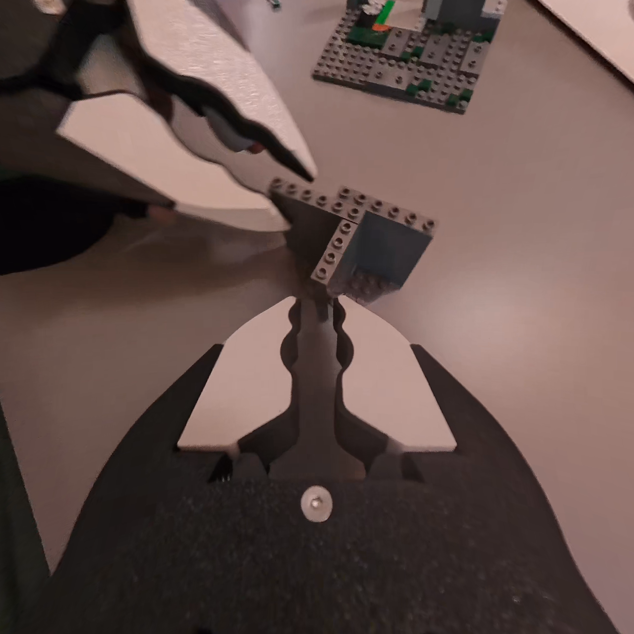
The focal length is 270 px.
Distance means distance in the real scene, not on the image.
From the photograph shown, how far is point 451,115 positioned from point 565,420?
0.736 feet

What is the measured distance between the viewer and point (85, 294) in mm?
188

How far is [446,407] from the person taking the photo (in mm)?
72

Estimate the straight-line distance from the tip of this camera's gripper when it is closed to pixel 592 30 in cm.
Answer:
31.8

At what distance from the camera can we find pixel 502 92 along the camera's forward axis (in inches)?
8.20

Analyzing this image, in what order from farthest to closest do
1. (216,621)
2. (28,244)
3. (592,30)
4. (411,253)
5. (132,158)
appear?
(592,30)
(28,244)
(411,253)
(132,158)
(216,621)

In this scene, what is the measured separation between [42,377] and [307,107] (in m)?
0.277

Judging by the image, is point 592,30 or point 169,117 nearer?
point 169,117

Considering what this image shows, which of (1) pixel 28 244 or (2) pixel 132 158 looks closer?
(2) pixel 132 158

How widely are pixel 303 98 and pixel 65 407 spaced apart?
0.286 m

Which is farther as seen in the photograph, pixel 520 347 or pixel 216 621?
pixel 520 347

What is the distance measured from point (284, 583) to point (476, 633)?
0.027 m

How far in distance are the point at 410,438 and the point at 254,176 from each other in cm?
20.9

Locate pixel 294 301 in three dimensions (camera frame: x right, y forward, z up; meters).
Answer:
(-0.010, 0.120, 0.007)

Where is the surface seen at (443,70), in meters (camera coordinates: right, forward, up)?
(0.101, 0.213, 0.198)

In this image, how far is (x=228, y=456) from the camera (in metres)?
0.062

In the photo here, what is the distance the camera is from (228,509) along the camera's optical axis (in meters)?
0.049

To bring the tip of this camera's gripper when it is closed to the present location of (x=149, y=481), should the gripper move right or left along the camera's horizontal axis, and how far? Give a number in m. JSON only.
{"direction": "left", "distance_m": 0.036}

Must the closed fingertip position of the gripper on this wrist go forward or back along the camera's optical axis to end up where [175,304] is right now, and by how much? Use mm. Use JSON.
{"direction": "forward", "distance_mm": 38}

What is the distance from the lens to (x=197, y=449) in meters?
0.063

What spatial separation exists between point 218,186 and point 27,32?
0.221ft

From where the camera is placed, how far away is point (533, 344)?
159 millimetres

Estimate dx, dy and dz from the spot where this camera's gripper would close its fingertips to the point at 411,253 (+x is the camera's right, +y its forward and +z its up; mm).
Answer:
(49, -6, 25)

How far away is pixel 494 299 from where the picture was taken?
168 millimetres

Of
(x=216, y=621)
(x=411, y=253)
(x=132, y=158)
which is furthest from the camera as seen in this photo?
(x=411, y=253)

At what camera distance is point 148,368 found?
0.172 meters

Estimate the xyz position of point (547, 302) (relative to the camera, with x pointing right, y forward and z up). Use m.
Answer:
(0.143, 0.165, 0.009)
